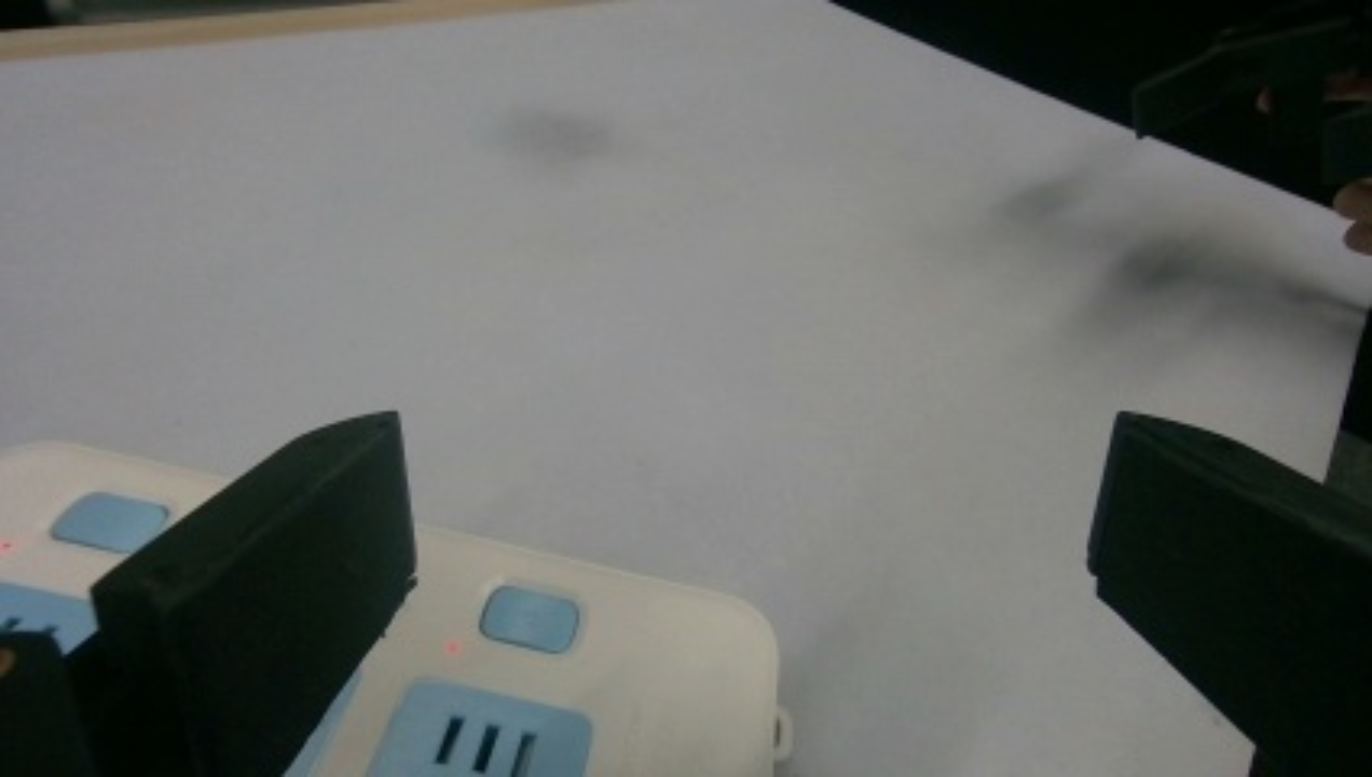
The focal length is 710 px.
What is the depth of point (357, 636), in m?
0.076
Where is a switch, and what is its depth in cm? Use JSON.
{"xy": [529, 619], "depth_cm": 14.0}
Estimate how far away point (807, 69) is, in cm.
48.4
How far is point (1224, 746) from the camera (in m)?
0.176
